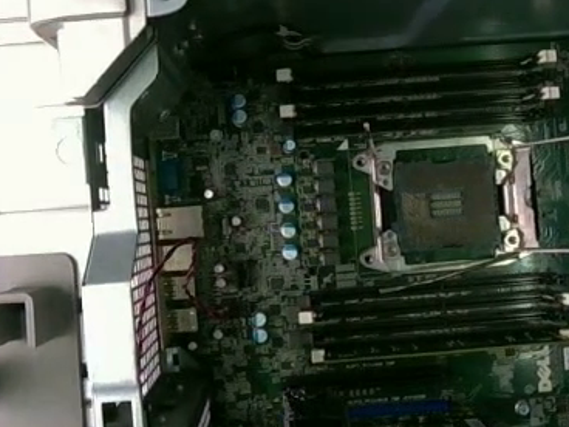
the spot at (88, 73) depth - 20.6 cm
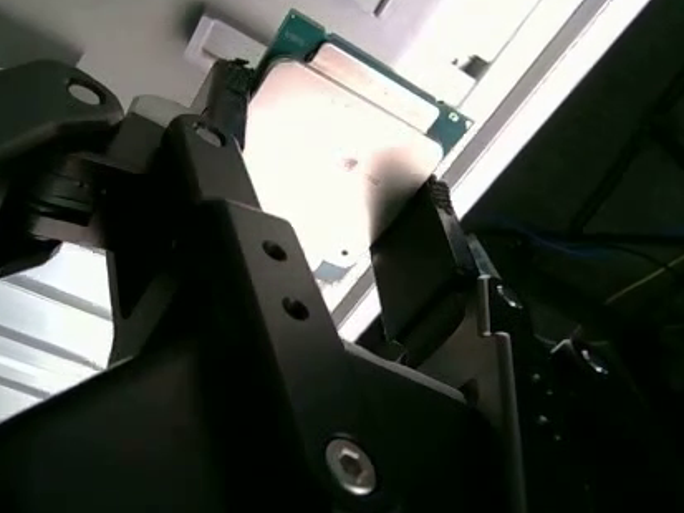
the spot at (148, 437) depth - 6.6 cm
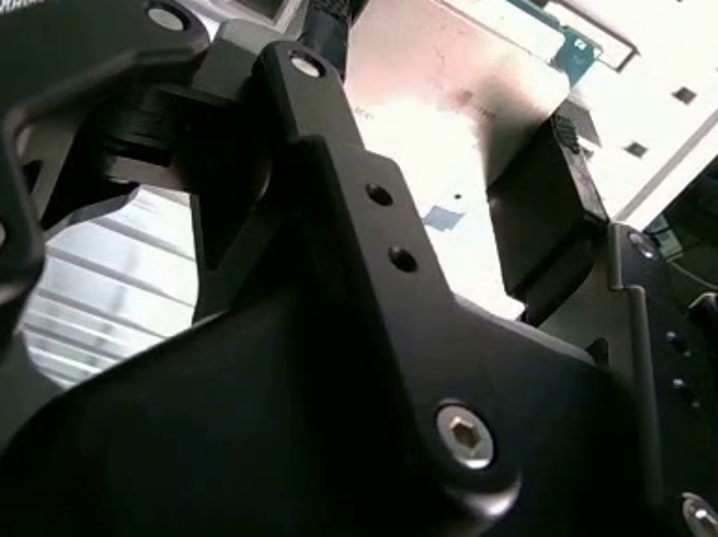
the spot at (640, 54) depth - 35.5 cm
